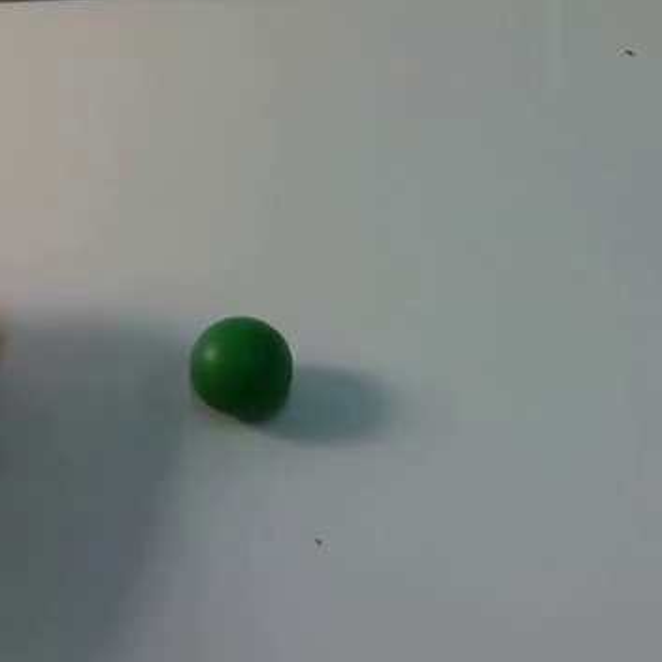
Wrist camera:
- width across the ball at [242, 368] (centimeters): 4
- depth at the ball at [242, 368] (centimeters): 48
